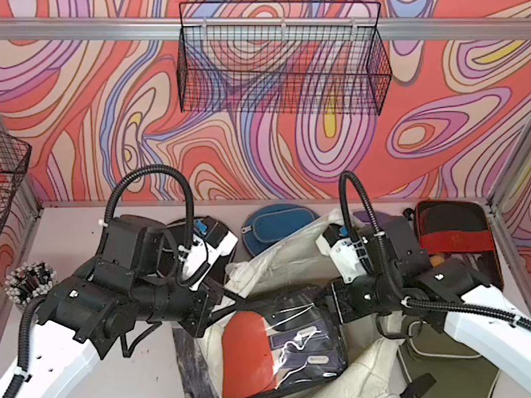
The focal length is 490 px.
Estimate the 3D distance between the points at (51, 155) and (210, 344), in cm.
71.1
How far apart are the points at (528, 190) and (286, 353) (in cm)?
75.8
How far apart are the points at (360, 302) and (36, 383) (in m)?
0.436
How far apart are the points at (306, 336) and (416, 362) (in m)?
0.279
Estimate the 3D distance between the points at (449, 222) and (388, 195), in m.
0.170
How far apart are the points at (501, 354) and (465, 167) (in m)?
0.797
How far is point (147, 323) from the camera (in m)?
0.591
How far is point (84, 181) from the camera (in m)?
1.203
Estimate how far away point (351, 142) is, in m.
1.133
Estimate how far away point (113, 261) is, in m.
0.546
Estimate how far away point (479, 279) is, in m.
0.564
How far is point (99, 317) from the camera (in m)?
0.489
